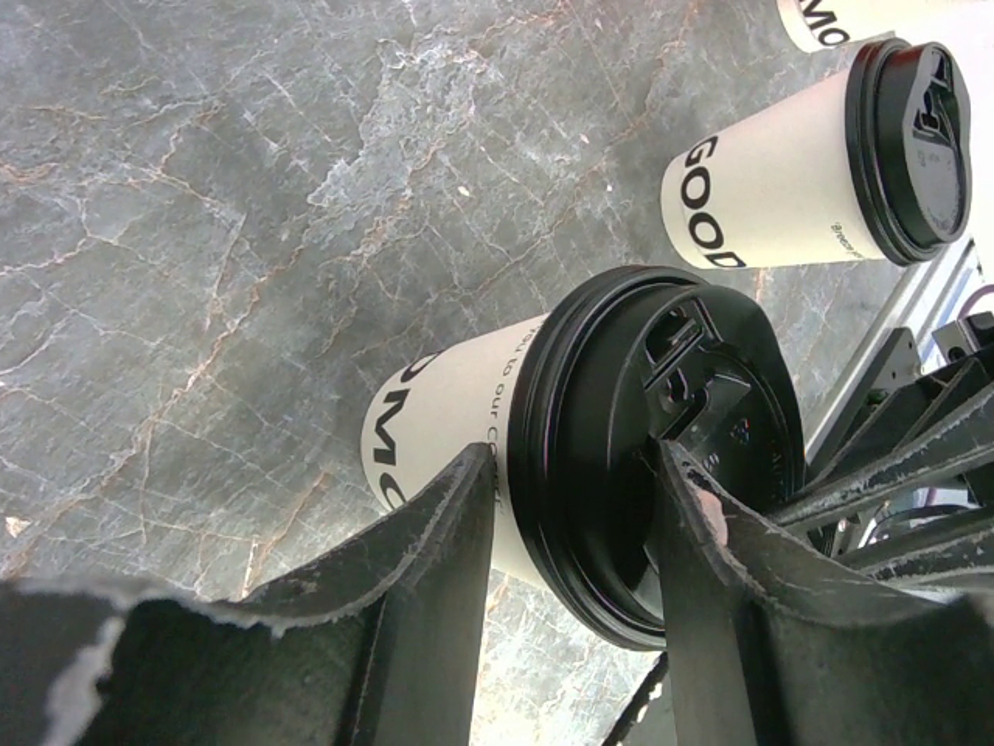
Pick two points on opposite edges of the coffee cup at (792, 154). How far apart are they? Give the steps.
Physical size ≈ 12.5 cm
Endpoints: (678, 156), (969, 151)
Size in the image = √((969 − 678)² + (156 − 151)²) = 291 px
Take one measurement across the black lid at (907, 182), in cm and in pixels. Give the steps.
Physical size ≈ 8.2 cm
Endpoints: (907, 44), (907, 263)
Size in the image = 263 − 44 = 219 px
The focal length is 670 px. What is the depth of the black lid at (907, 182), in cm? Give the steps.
Depth = focal length × physical size ÷ size in the image = 670 × 8.2 ÷ 219 = 25.1 cm
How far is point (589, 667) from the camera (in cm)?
28.7
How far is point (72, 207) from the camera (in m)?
0.173
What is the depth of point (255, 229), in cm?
20.3
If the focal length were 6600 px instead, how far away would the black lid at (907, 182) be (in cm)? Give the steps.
Depth = focal length × physical size ÷ size in the image = 6600 × 8.2 ÷ 219 = 247.1 cm
